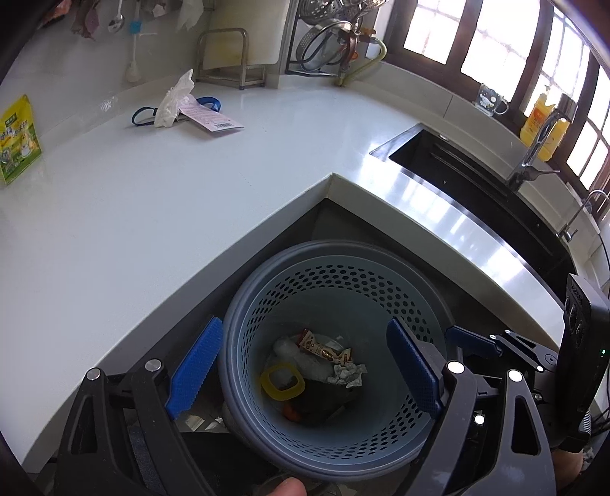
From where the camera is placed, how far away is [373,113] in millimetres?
479

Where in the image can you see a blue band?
(143, 115)

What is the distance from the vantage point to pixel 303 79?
20.60 inches

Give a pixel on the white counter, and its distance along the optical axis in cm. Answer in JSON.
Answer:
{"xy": [160, 198], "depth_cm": 18.4}

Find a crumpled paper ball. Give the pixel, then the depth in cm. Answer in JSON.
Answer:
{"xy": [347, 374], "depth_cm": 38.3}

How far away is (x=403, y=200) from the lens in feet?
0.816

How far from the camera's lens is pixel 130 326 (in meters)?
0.113

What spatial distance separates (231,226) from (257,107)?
0.319m

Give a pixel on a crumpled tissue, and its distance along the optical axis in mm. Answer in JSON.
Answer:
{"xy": [174, 101], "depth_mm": 259}

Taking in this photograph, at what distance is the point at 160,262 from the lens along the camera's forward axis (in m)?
0.146

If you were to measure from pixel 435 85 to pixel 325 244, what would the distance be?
68.4 centimetres

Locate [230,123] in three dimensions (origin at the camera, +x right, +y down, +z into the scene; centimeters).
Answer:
(-10.8, -19.0, 28.6)

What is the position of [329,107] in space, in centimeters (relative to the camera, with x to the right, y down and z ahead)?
(5.2, -32.0, 43.4)

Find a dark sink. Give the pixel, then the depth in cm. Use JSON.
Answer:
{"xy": [477, 198], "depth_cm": 52.9}

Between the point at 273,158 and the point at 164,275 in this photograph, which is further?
the point at 273,158

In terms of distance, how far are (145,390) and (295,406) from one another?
0.373 m

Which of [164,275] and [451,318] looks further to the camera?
[451,318]

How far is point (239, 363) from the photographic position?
198 millimetres

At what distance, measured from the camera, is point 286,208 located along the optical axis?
20.9cm

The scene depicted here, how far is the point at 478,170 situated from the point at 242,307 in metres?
0.676

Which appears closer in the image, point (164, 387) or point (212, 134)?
point (164, 387)

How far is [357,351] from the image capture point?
0.418 metres

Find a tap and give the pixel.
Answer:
[534, 153]
